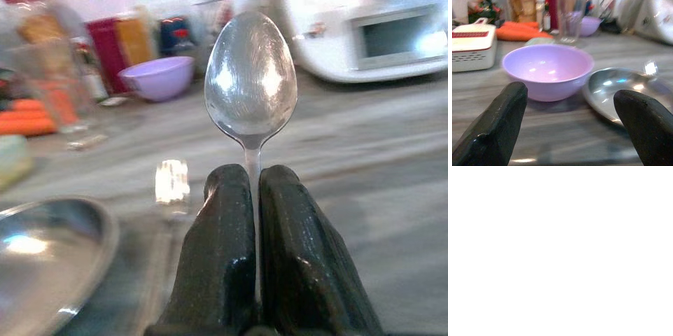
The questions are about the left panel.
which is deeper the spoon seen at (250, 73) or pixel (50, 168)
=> pixel (50, 168)
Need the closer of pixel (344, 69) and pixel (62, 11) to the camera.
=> pixel (344, 69)
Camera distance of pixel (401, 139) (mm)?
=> 282 mm
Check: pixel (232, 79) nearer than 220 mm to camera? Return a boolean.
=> true
